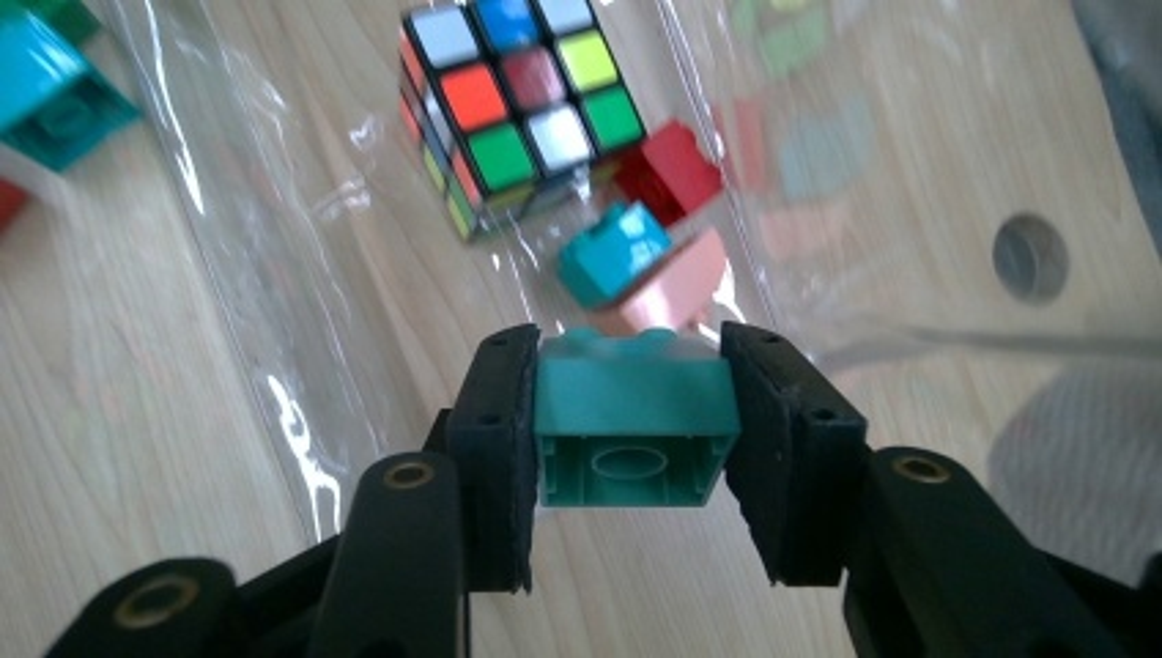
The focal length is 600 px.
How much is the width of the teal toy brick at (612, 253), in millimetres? Around 23 mm across.
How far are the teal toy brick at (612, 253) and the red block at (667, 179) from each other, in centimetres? It's about 3.3 cm.
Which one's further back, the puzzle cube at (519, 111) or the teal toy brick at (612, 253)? It would be the teal toy brick.
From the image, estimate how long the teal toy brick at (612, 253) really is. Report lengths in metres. It comes to about 0.038 m.
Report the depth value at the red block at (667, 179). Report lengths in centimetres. About 20.9 cm.
